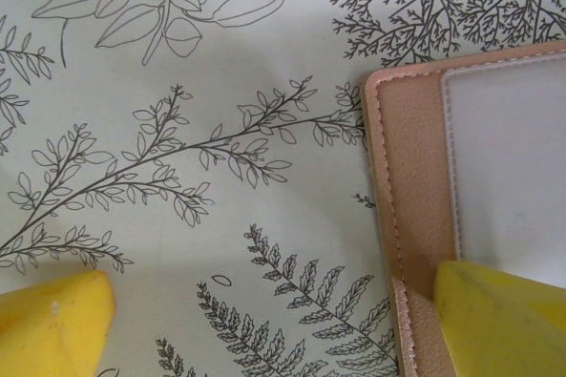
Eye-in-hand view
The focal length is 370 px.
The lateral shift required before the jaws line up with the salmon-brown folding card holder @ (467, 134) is 2 in to the right.
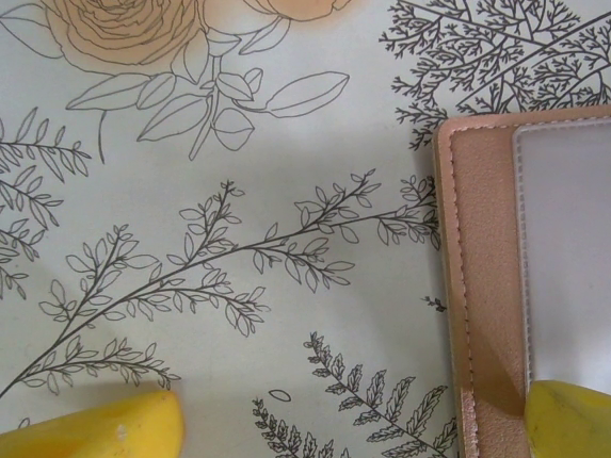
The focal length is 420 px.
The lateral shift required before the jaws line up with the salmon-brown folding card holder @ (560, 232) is 2 in to the right.
